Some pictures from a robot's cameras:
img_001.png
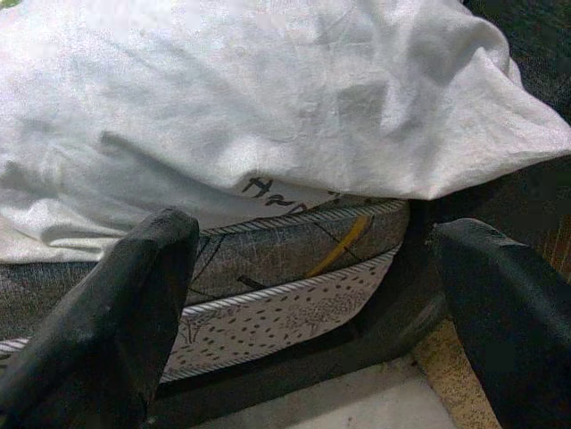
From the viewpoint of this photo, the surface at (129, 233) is 7.7 cm away.
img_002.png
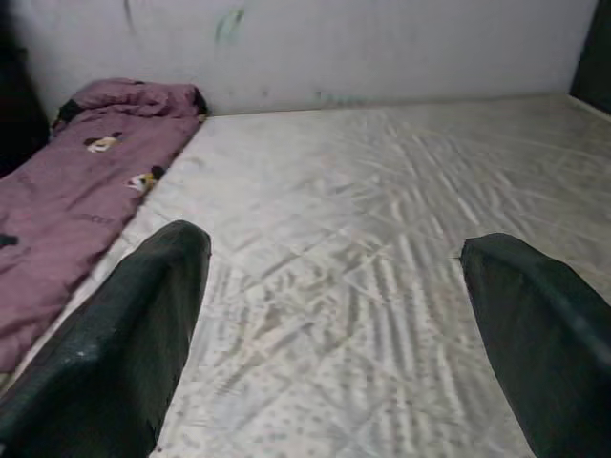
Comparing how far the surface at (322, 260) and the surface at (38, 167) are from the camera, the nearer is the surface at (322, 260).
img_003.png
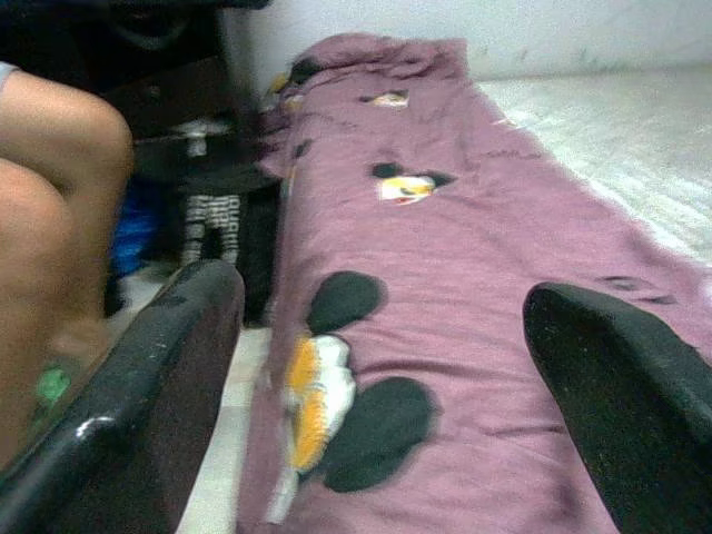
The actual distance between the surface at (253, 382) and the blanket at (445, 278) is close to 58.7 cm.
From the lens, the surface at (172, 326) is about 6.9 cm away.
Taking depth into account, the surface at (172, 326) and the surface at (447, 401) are 30.9 cm apart.
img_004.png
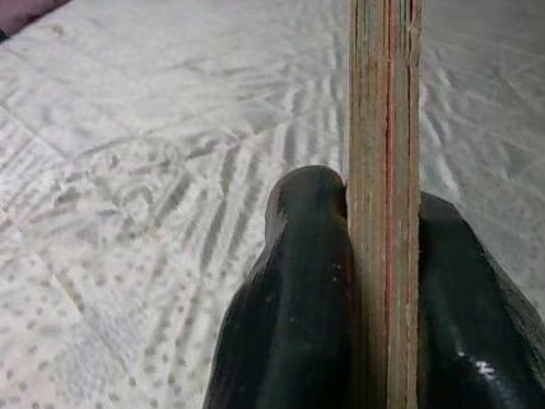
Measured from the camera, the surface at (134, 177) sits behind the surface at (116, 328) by 18.0 cm.
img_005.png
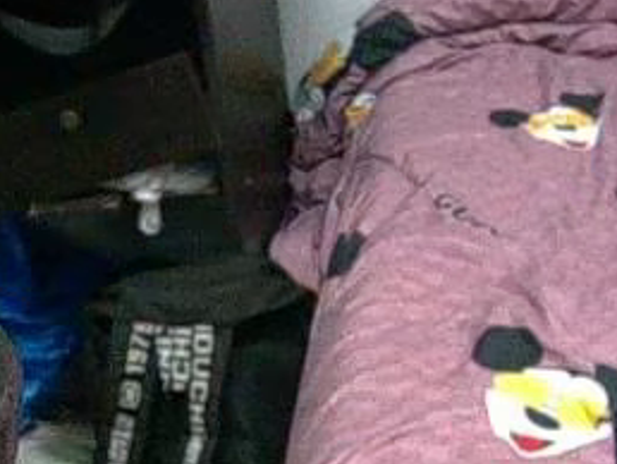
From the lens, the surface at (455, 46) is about 122.4 cm away.
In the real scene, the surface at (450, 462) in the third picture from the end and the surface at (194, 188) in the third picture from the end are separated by 84.5 cm, point to point.
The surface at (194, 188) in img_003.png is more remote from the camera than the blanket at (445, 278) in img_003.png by 49.0 cm.
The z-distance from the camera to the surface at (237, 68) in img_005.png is 108.2 cm.
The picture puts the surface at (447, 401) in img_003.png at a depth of 34.6 cm.
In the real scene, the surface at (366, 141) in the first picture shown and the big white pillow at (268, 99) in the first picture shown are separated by 6.4 cm, point to point.
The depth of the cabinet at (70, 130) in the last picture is 102.7 cm.
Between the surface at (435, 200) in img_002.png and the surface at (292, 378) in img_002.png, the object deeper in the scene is the surface at (435, 200) in img_002.png.
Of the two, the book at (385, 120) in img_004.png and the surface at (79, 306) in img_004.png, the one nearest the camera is the book at (385, 120) in img_004.png.
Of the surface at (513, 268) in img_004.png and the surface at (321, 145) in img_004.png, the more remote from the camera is the surface at (321, 145) in img_004.png.
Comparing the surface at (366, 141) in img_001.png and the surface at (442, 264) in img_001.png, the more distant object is the surface at (366, 141) in img_001.png.
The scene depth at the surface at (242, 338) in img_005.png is 103.4 cm.
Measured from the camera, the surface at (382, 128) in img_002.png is 116.7 cm away.
